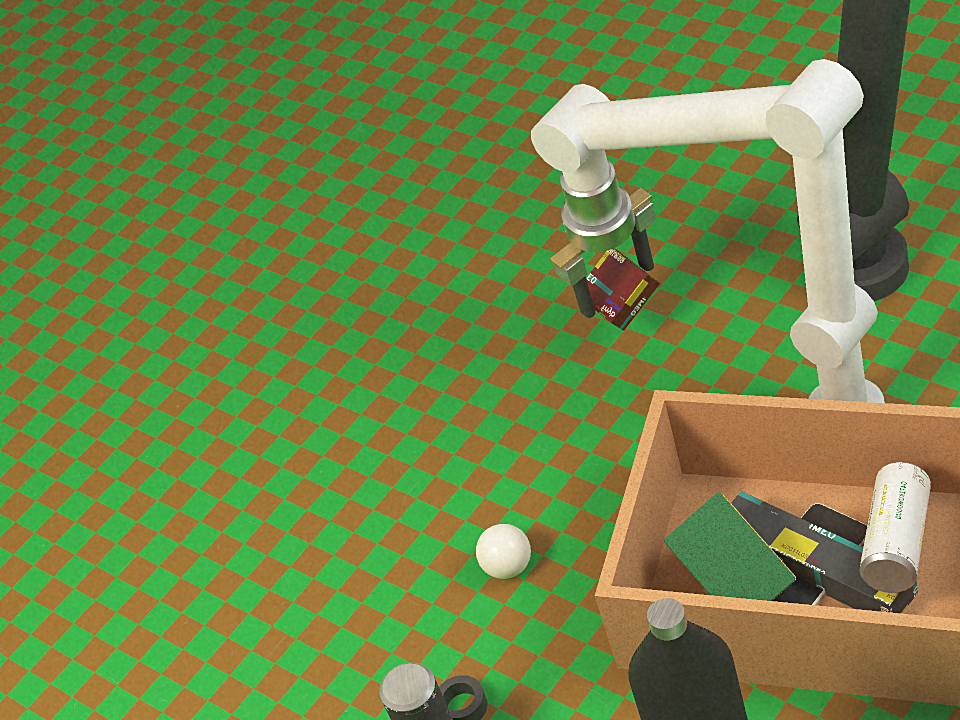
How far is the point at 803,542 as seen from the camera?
1.877 meters

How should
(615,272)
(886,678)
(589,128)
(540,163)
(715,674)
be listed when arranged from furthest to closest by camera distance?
(540,163), (615,272), (589,128), (886,678), (715,674)

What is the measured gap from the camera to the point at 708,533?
6.080 feet

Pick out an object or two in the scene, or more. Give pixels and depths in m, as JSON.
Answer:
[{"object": "can", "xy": [895, 527], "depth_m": 1.805}, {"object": "sponge", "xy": [728, 553], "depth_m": 1.848}]

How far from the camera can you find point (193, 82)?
8.962 feet

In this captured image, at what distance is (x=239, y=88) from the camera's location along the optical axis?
2.695 metres

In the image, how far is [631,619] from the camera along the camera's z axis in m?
1.802

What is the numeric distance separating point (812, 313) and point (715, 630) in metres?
0.335

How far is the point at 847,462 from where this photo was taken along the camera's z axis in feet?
6.337

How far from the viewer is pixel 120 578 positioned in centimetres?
210.7

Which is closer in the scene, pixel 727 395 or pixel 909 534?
pixel 909 534

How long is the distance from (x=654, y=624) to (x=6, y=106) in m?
1.637

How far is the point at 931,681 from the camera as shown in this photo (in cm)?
174.1

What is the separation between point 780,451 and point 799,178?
1.071 feet

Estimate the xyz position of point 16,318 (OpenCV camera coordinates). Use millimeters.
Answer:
(-597, -53, 2459)

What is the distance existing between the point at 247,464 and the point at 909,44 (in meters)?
0.994

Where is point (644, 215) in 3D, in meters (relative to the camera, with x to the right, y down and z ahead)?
(0.177, -0.156, 2.054)

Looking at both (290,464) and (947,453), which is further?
(290,464)
